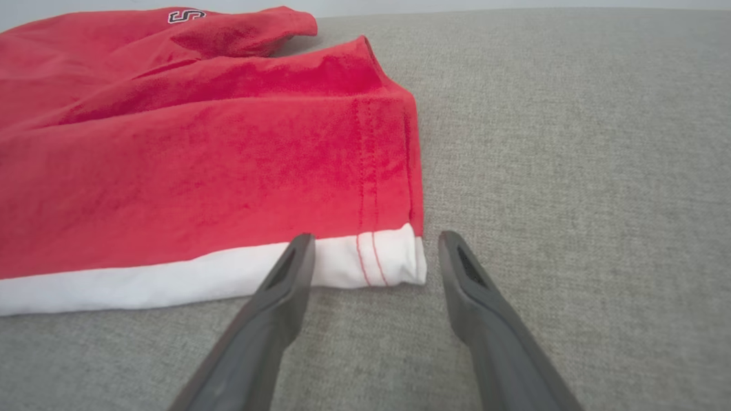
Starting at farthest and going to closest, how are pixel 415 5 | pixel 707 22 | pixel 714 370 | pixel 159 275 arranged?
1. pixel 415 5
2. pixel 707 22
3. pixel 159 275
4. pixel 714 370

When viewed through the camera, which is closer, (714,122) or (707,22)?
(714,122)

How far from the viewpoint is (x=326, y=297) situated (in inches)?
4.27

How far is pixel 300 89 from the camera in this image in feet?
0.566

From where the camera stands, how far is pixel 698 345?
79mm

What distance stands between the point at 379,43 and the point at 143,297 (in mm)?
199

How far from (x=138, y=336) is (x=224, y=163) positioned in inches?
2.67

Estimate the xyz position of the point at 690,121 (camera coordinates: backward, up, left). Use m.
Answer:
(-0.128, 0.035, -0.135)

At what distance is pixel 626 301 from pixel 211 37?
0.774 ft

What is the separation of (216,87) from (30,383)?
139mm

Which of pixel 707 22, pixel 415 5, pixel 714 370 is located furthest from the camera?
pixel 415 5

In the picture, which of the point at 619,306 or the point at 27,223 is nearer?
the point at 619,306

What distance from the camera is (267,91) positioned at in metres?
0.173

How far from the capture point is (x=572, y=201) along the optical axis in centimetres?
11.3

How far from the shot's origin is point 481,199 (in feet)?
0.394

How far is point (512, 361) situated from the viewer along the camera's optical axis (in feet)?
0.211

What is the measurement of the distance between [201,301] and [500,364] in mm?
98

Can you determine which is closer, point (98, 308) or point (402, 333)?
point (402, 333)

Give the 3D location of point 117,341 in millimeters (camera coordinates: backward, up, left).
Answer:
(-117, -46, 84)

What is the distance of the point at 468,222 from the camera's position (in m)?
0.115

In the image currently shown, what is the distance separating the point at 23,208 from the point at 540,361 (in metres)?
0.192

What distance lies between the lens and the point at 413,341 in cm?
9.5

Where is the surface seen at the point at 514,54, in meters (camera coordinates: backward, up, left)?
(-0.189, 0.087, -0.086)
